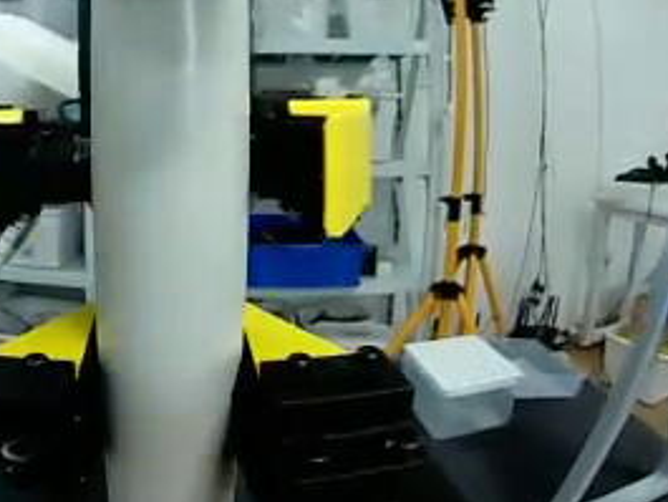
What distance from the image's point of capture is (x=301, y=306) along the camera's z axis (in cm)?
234.0

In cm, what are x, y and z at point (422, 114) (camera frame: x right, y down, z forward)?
(38.2, -54.3, 216.4)

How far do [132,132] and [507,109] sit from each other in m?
2.627

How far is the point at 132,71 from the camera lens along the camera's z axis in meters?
0.067

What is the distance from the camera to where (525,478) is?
0.477 m

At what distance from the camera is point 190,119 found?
0.235 ft

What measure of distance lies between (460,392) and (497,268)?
220.5 cm

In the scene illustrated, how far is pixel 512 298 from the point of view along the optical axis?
269.0 centimetres

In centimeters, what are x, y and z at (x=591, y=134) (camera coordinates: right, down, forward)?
(143.4, -51.2, 262.2)

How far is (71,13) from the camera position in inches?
67.18

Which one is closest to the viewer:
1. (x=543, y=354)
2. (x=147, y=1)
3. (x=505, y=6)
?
(x=147, y=1)

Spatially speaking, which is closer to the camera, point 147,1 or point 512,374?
point 147,1

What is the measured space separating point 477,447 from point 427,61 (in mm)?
1700

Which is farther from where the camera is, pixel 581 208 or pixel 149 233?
pixel 581 208

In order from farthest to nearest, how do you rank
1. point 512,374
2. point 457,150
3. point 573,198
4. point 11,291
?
point 573,198
point 11,291
point 457,150
point 512,374

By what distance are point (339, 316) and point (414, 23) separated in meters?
1.270

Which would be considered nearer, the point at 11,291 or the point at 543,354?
the point at 543,354

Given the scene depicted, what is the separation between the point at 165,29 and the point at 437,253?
6.433ft

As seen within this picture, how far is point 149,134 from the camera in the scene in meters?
0.070

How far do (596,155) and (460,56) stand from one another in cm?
144.6

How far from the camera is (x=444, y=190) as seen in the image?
6.425 feet

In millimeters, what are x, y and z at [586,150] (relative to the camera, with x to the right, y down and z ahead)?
(1395, -436, 2631)

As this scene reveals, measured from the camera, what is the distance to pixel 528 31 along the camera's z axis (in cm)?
240.5
